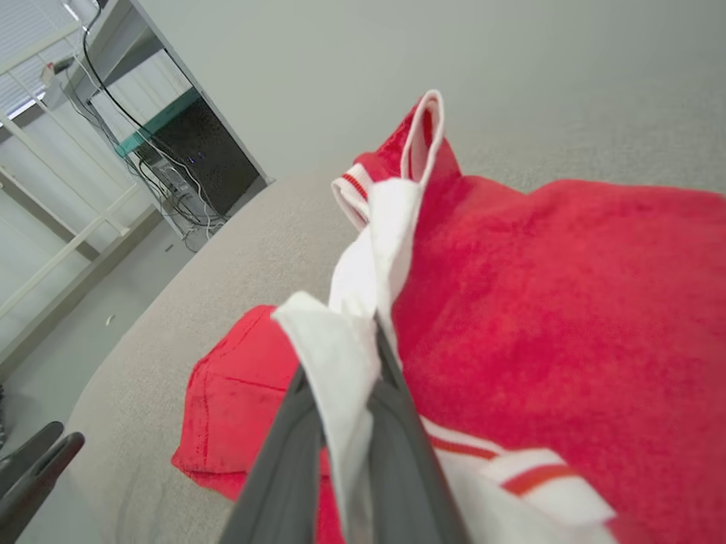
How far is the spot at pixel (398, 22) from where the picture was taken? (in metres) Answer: 0.627
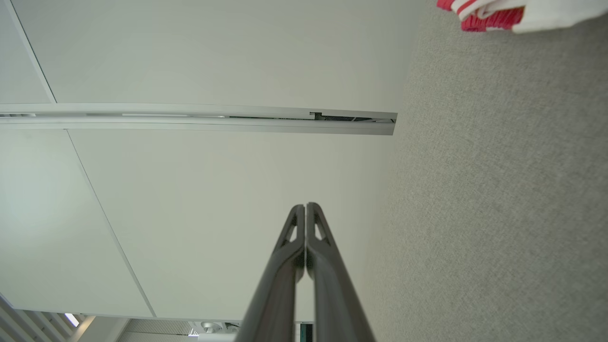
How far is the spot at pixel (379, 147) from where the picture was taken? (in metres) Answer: 0.721
